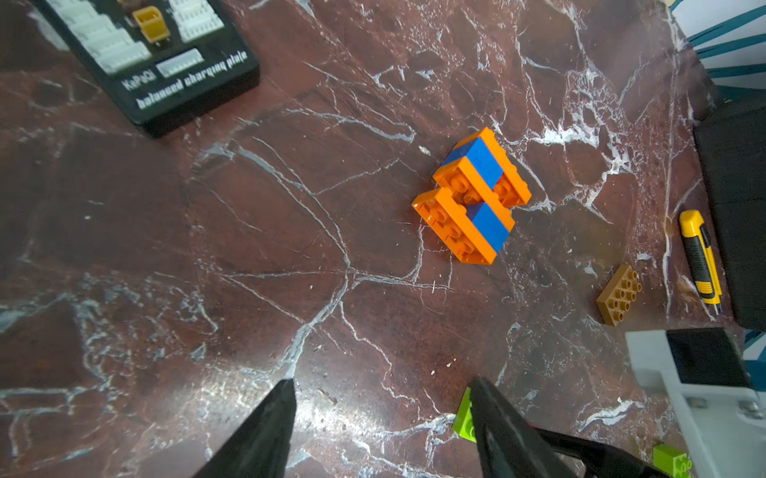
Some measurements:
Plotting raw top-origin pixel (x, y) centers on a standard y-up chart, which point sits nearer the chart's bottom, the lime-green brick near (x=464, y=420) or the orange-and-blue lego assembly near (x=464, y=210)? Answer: the orange-and-blue lego assembly
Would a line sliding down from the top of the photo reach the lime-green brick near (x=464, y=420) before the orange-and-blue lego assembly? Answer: no
